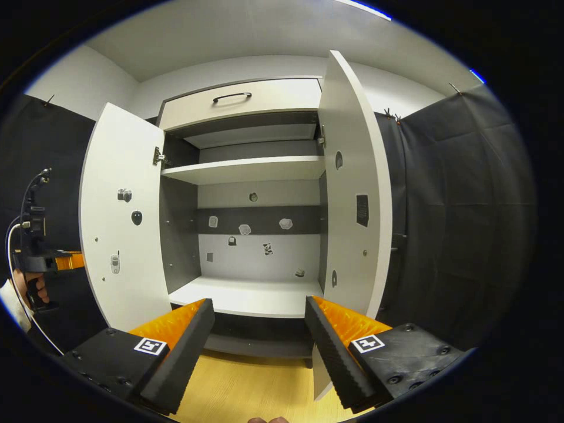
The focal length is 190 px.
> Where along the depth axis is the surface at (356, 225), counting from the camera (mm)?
239 mm from the camera.
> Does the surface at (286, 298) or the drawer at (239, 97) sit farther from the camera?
The surface at (286, 298) lies farther out.
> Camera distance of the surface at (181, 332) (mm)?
79 mm from the camera.
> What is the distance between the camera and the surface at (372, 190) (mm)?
I'd say 186 mm.
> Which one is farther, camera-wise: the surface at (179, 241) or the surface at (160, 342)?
The surface at (179, 241) sits farther back.
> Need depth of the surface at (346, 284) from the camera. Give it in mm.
Approximately 261 mm.
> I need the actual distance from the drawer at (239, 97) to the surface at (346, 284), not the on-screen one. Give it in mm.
About 549 mm.
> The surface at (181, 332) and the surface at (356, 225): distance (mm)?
That's roughly 235 mm.
